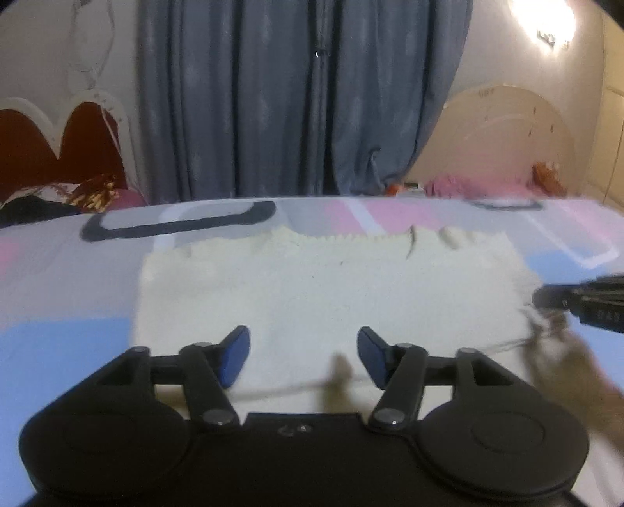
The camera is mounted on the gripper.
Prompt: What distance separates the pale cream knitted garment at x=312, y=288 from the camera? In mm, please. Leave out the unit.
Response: 230

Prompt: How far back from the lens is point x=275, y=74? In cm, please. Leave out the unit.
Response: 90.8

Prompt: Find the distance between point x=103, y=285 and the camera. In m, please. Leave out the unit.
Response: 0.210

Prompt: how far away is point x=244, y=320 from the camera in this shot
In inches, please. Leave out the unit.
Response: 7.9

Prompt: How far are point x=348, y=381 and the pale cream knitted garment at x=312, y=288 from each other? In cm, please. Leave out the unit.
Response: 8.4

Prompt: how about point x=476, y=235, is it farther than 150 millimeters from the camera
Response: yep

